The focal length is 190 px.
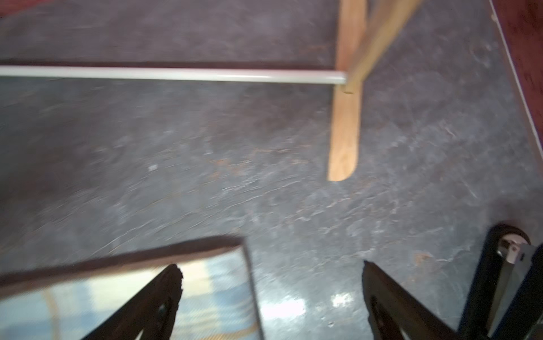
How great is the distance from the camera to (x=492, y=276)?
0.660 feet

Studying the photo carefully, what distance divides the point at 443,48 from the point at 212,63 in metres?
0.29

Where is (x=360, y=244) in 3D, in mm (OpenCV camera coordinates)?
(109, 85, 226)

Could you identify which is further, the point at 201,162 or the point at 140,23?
the point at 140,23

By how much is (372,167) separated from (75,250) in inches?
16.17

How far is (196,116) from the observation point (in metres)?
0.26

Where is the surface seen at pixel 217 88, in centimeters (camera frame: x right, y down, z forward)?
(-7.0, -10.0, 26.0)

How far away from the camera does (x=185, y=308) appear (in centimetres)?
22.3

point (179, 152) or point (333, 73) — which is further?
point (179, 152)

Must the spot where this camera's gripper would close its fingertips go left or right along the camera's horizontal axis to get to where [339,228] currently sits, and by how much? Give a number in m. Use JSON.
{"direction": "right", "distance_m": 0.085}

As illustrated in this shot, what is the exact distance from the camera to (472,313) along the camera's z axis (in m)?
0.20

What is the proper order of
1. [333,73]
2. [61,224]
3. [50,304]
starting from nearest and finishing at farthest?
[333,73] < [50,304] < [61,224]

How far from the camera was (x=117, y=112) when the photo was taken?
0.27m

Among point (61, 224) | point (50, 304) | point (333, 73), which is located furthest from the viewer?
point (61, 224)

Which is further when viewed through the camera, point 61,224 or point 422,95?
point 61,224

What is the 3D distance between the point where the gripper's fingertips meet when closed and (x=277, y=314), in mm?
179

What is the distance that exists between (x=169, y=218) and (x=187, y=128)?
0.380 ft

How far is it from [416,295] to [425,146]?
15.9cm

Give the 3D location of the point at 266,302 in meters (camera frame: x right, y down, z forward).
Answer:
(-0.002, 0.155, 0.233)

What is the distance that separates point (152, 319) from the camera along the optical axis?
0.08 meters

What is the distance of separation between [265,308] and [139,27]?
0.40 meters

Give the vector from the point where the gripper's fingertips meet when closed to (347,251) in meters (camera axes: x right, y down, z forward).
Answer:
(0.093, 0.043, 0.131)

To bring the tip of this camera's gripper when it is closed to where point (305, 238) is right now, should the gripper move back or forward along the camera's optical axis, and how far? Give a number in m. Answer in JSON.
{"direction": "forward", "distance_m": 0.138}

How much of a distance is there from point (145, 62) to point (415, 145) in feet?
1.23

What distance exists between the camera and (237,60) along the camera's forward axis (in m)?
0.26

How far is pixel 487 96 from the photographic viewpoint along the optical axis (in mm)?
221

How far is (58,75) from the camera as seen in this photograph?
270 mm
